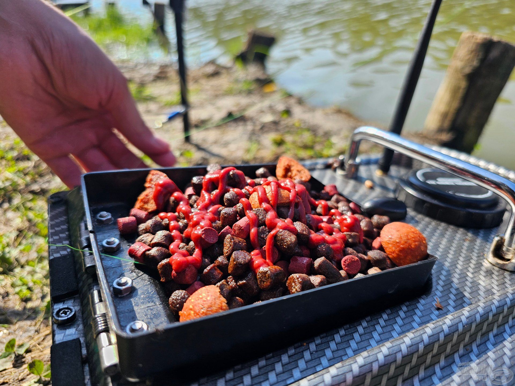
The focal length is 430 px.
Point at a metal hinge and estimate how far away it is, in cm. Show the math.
Location: (103, 334)
Edges: (94, 286), (112, 375)
Span in pixels = √((112 - 94)² + (375 - 286)²) = 91 px
Physical span ≈ 4.3 cm
Distance = focal length × physical span / span in pixels = 430 × 4.3 / 91 = 20.3 cm
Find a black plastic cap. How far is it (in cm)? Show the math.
Location: (451, 199)
Edges: (398, 182), (502, 215)
Span in pixels = √((502 - 398)² + (215 - 182)²) = 109 px
Physical span ≈ 8.8 cm
Distance = focal length × physical span / span in pixels = 430 × 8.8 / 109 = 34.7 cm
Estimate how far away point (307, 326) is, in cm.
23.0
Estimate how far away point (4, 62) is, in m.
0.34
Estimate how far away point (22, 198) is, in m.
0.47
